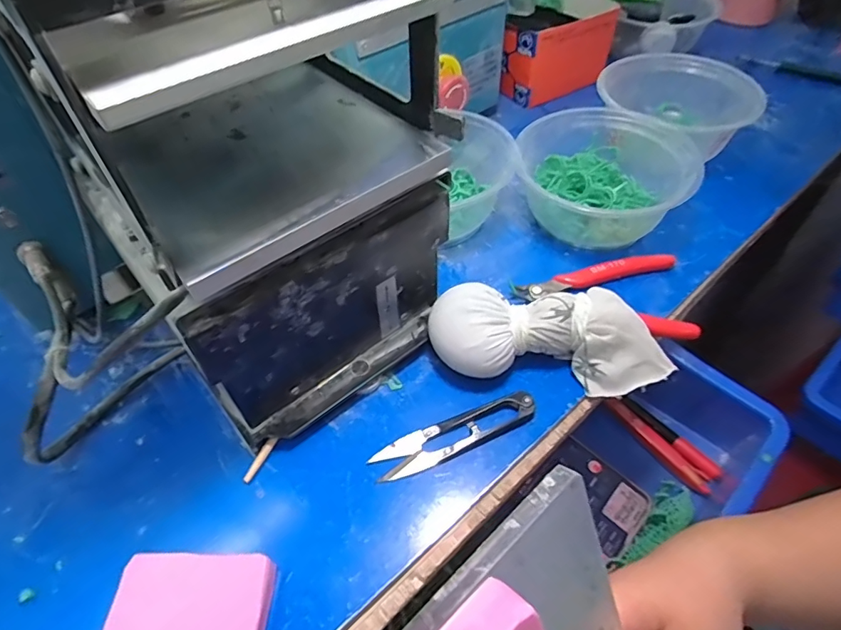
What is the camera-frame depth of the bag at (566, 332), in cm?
31.8
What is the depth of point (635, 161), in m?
0.376
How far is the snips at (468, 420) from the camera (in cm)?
30.0
